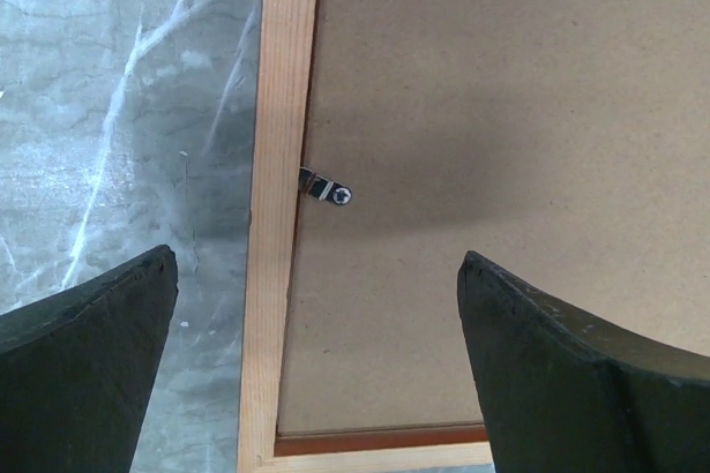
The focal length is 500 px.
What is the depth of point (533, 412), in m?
0.091
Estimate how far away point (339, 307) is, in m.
0.199
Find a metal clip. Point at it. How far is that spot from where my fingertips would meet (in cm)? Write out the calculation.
Where the fingertips would meet: pixel (316, 257), depth ≈ 14.9 cm
Metal clip: pixel (333, 193), depth ≈ 17.7 cm
Forward = object depth − fingertip depth = 17.7 − 14.9 = 2.8 cm
Right of the fingertips ≈ 0.5 cm
Down from the fingertips ≈ -2.0 cm
Straight-line distance = √(forward² + right² + down²) = √(2.8² + 0.5² + (-2.0)²) = 3.5 cm
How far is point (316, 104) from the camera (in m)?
0.165
